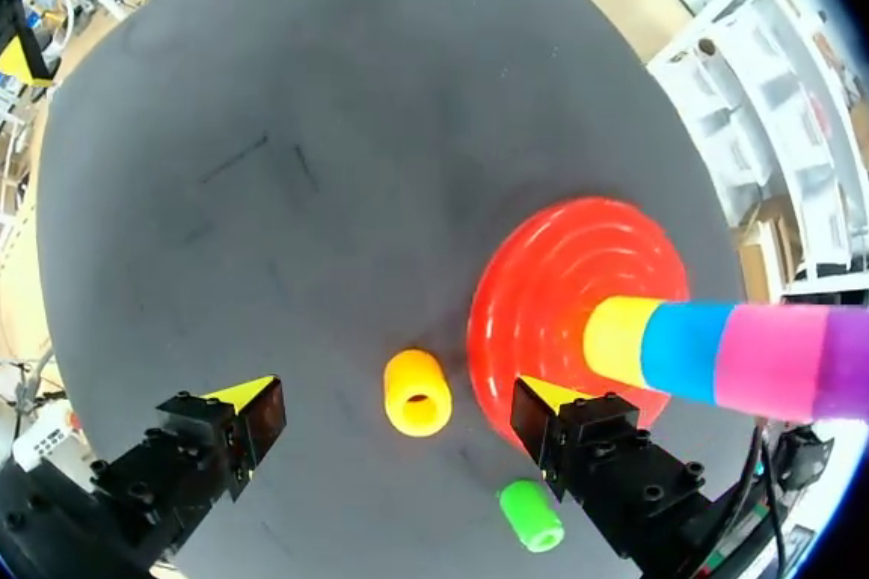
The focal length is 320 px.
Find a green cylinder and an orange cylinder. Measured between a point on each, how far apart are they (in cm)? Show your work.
Green cylinder: pixel (530, 516), depth ~ 13.7 cm
Orange cylinder: pixel (417, 391), depth ~ 12.2 cm
Difference across the image ~ 11.9 cm
Depth difference = 13.7 - 12.2 = 1.5 cm
Straight-line distance = sqrt(difference across the image**2 + depth difference**2) = sqrt(11.9**2 + 1.5**2) = 12.0 cm
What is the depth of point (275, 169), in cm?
18.1
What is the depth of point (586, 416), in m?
0.063
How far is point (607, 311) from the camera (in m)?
0.145
